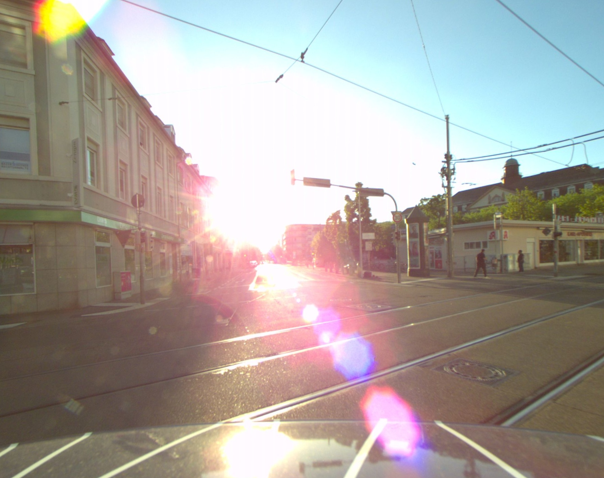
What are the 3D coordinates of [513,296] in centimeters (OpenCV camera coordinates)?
(838, 234, 1322)

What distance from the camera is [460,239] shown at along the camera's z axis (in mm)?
28460

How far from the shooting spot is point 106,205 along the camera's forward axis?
45.8 feet

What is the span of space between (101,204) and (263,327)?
10.6 meters

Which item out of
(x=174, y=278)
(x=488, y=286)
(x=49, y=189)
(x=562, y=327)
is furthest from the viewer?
(x=174, y=278)

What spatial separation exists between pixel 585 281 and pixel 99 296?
26.1 meters

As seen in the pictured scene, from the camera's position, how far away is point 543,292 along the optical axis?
46.9ft

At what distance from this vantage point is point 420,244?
78.7 feet

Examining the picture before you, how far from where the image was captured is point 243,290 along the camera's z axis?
61.4ft

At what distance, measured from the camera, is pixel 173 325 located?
829 centimetres

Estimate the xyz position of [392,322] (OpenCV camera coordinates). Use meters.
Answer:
(2.30, 2.17, 8.23)

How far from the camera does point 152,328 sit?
8077mm

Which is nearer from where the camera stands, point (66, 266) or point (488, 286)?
point (66, 266)

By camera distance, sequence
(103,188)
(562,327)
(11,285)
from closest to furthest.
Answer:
(562,327), (11,285), (103,188)

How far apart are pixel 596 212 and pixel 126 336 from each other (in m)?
57.6

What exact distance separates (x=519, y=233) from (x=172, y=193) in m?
28.1

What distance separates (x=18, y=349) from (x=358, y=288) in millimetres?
15502

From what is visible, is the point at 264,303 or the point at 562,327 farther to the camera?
the point at 264,303

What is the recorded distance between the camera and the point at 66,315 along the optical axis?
10.4 meters

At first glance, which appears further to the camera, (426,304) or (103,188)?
(103,188)

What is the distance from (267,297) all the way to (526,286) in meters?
13.5

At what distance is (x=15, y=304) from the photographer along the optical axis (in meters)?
10.1

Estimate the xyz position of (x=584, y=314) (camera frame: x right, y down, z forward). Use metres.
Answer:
(7.60, 2.10, 9.10)
